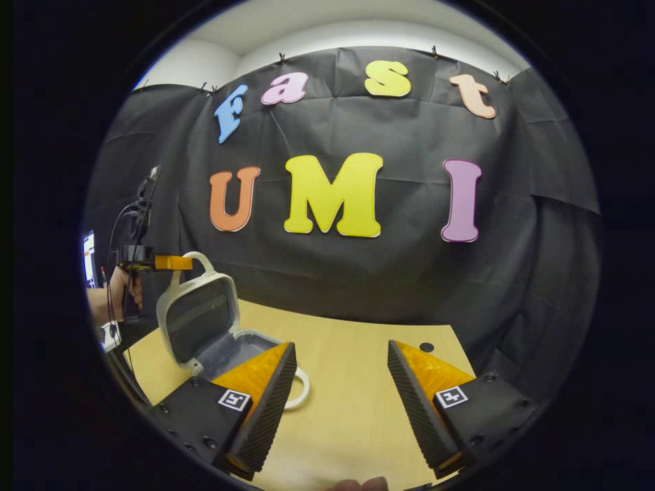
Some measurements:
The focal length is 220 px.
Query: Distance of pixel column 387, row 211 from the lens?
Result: roughly 749 mm
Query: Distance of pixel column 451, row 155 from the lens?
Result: roughly 655 mm
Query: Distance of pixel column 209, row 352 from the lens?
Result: roughly 442 mm
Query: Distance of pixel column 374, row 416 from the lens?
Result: roughly 362 mm
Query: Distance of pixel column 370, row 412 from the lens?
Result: roughly 377 mm
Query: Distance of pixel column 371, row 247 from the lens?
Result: roughly 777 mm
